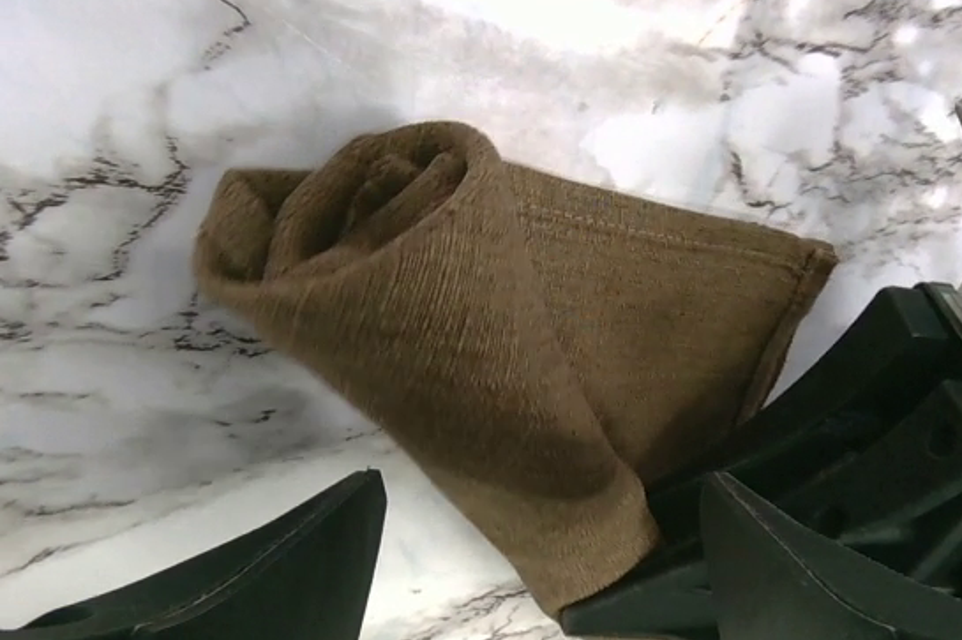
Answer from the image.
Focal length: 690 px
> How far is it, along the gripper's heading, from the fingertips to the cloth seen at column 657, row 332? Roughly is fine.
6 cm
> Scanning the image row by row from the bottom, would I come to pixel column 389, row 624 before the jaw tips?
Yes
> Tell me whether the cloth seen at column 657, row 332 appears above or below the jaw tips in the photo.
Above
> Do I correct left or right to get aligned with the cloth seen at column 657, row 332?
Right
